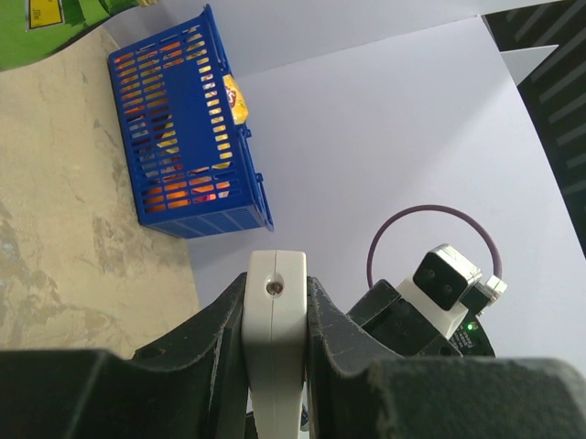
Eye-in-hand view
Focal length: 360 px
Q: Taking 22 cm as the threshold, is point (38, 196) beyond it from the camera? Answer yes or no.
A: yes
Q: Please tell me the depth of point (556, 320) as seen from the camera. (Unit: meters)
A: Around 0.783 m.
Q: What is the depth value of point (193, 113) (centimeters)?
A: Approximately 60.3 cm.
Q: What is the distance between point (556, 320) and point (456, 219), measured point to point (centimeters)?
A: The distance is about 30.6 cm.
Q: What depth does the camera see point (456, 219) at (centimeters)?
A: Point (456, 219) sits about 85.1 cm away.
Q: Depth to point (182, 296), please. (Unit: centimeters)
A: Looks like 71.7 cm.
